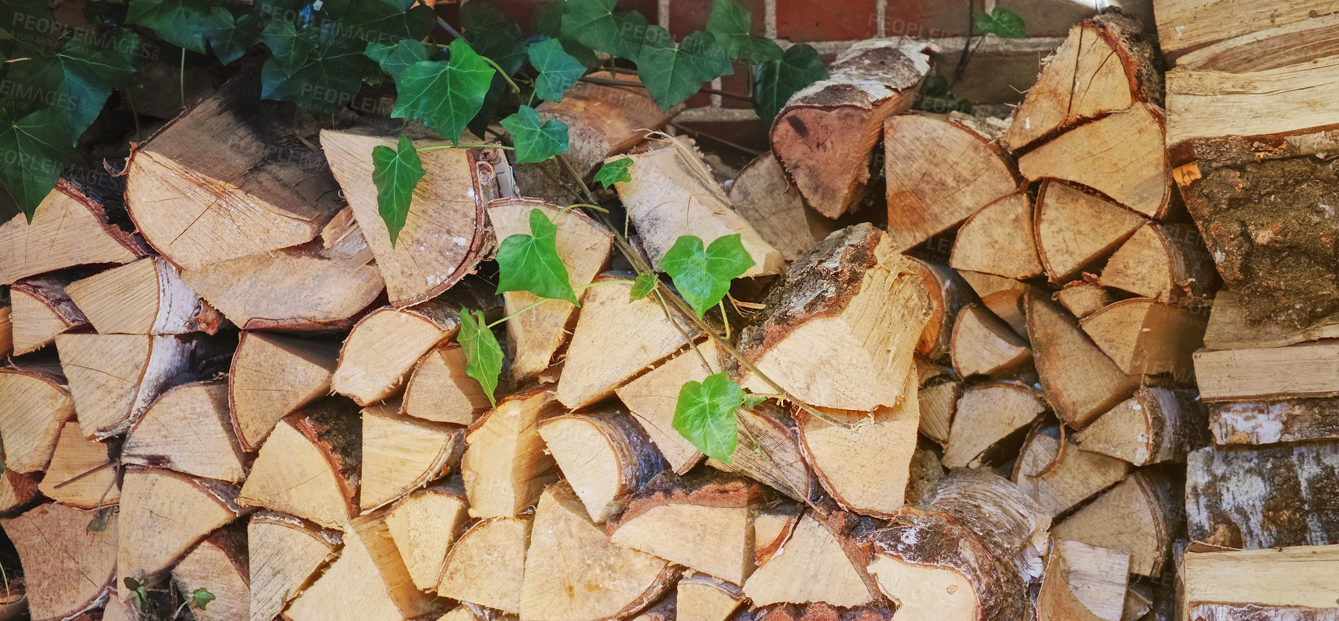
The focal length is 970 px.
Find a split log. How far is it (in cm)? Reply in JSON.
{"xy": [228, 182], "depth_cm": 78.3}
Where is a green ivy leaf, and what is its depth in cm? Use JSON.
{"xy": [395, 182], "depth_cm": 70.5}
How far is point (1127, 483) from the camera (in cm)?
74.1
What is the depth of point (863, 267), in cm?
66.8
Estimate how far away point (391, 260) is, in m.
0.75
